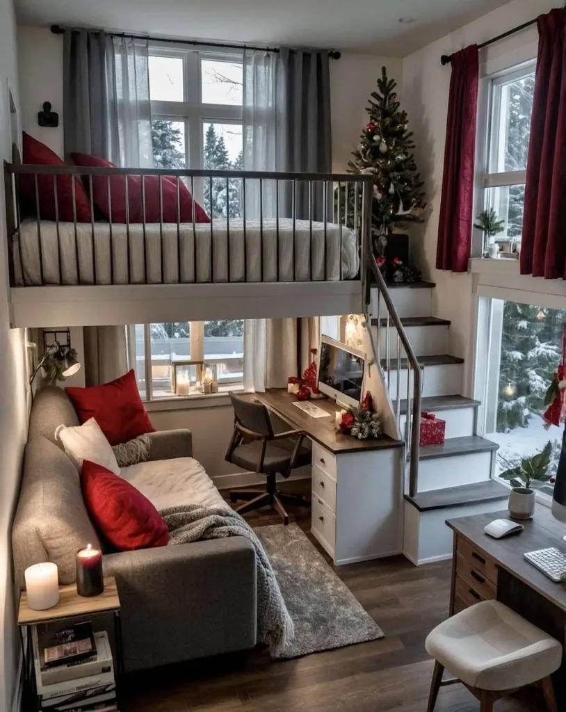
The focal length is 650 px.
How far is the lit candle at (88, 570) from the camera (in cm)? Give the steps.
Opposite edges: (89, 543), (92, 597)
Actual span ≈ 19.3 cm
Span in the image = sqrt((92 - 89)^2 + (597 - 543)^2) = 54 px
Depth = focal length * actual span / span in the image = 650 * 19.3 / 54 = 232.3 cm
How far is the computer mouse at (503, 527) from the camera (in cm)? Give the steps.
Opposite edges: (485, 534), (517, 522)
Actual span ≈ 14.4 cm
Span in the image = sqrt((517 - 485)^2 + (534 - 522)^2) = 34 px
Depth = focal length * actual span / span in the image = 650 * 14.4 / 34 = 275.3 cm
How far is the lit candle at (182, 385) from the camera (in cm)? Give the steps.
Opposite edges: (182, 372), (182, 396)
Actual span ≈ 17.4 cm
Span in the image = 396 - 372 = 24 px
Depth = focal length * actual span / span in the image = 650 * 17.4 / 24 = 471.2 cm
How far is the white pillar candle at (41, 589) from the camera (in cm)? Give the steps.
Opposite edges: (42, 562), (42, 610)
Actual span ≈ 16.9 cm
Span in the image = 610 - 562 = 48 px
Depth = focal length * actual span / span in the image = 650 * 16.9 / 48 = 228.9 cm
